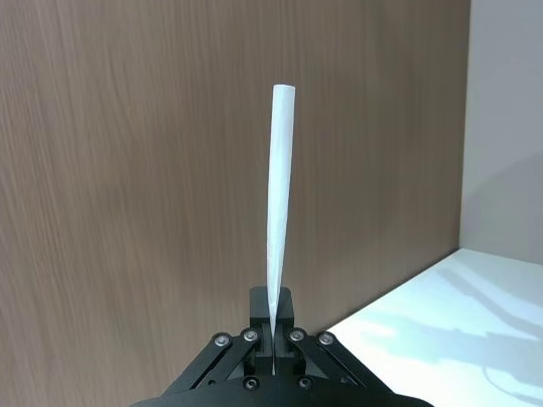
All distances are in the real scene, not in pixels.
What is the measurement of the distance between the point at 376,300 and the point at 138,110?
18.68 inches

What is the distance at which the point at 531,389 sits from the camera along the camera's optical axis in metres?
0.433

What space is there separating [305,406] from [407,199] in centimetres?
59.0

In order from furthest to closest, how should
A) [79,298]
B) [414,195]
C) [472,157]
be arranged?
[472,157], [414,195], [79,298]

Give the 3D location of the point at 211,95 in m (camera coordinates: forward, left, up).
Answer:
(0.394, 0.060, 0.107)

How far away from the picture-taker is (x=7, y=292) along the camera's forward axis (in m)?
0.297

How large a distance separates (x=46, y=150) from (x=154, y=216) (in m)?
0.109

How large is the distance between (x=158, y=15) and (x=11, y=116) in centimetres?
15.1

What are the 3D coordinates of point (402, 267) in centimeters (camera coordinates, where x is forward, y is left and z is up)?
(68.9, -22.5, -11.0)

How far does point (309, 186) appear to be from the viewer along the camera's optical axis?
0.508 meters

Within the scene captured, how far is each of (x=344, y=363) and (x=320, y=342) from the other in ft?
0.038

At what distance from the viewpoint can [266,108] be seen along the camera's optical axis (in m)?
0.442

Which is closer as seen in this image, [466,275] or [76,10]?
[76,10]

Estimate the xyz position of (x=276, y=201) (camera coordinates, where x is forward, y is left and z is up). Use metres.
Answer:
(0.157, -0.002, 0.001)

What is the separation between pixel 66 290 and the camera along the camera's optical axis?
1.073 feet

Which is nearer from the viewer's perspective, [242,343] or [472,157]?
[242,343]

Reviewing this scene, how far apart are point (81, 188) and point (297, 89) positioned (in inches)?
10.54

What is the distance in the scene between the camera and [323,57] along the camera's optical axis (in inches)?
19.31

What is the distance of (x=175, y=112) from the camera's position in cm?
37.1

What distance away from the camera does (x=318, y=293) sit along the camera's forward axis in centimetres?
55.2

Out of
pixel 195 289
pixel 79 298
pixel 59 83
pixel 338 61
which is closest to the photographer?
pixel 59 83

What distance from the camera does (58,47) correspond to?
11.78 inches

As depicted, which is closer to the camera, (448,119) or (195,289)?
(195,289)
